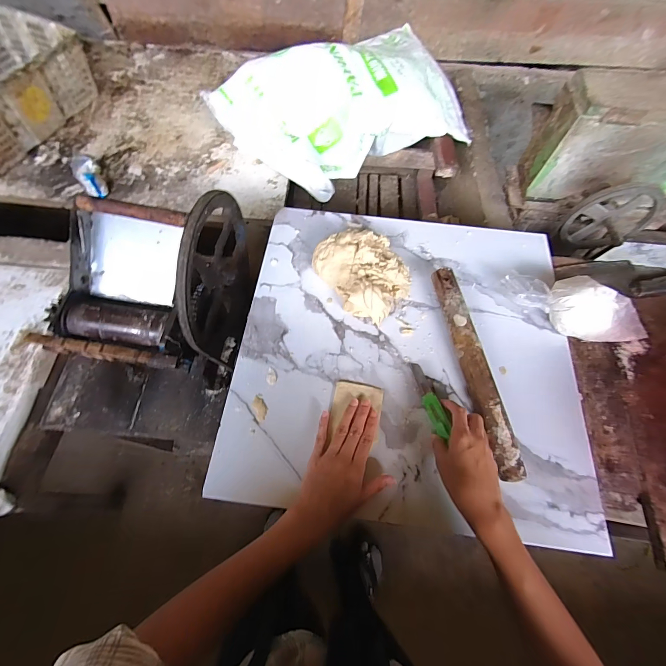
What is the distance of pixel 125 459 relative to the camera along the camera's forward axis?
1.141 meters

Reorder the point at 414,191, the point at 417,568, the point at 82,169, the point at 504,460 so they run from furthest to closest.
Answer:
1. the point at 414,191
2. the point at 417,568
3. the point at 82,169
4. the point at 504,460

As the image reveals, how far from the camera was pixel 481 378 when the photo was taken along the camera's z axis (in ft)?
1.497

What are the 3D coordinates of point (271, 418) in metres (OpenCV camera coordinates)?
(-0.085, 0.118, 0.457)

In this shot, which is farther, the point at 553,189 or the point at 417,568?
the point at 417,568

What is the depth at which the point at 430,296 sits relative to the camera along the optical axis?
55.1 centimetres

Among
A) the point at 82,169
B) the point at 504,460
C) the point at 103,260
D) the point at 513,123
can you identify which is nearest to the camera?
the point at 504,460

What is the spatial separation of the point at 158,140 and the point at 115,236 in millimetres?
659

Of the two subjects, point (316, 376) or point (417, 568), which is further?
point (417, 568)

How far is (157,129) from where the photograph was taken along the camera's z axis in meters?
1.017

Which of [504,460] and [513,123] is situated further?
[513,123]

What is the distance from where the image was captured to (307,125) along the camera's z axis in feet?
3.030

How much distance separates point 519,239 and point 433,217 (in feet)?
1.613

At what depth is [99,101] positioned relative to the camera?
3.438 ft

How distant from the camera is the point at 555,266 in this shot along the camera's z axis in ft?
1.975

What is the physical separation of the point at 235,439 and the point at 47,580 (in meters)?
1.186

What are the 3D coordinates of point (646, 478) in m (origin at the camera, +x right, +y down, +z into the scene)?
(0.407, 0.190, 0.444)

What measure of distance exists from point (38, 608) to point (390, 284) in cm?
146.8

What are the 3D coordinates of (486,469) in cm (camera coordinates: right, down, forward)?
(16.5, 14.7, 36.4)

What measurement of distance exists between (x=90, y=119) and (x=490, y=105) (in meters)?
1.458

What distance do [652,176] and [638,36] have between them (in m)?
0.895

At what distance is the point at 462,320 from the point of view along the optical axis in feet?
1.611

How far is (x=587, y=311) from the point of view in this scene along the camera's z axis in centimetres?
48.2
